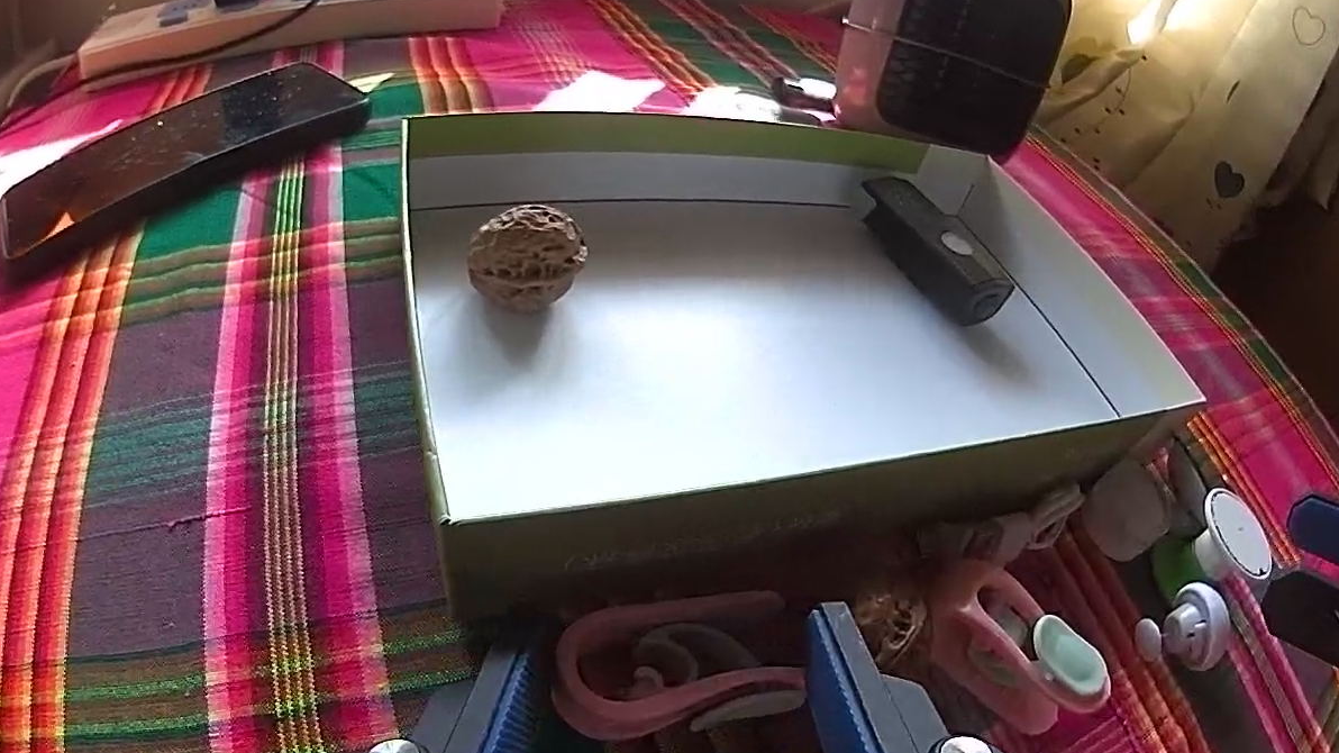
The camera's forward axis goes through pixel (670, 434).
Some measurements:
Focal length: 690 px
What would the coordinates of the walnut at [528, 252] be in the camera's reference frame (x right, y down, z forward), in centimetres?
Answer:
(-3.7, -4.9, 16.8)
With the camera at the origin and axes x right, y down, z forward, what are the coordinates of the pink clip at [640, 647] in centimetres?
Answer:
(-0.6, 3.7, 12.2)
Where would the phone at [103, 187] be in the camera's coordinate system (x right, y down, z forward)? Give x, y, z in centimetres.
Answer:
(-20.6, -9.3, 17.3)
